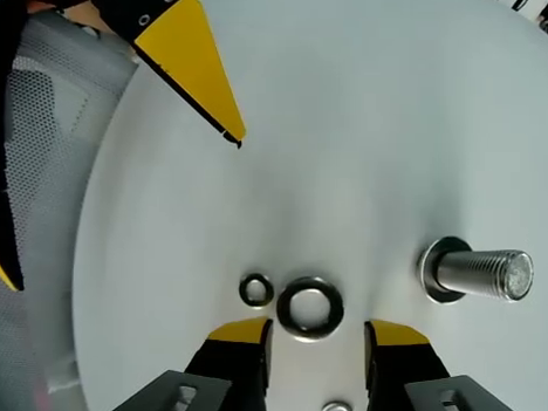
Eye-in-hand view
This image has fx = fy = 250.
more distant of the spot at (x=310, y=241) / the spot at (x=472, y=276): the spot at (x=310, y=241)
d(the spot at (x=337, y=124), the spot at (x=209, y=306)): 12.7cm
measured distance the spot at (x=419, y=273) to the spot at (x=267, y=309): 8.3cm
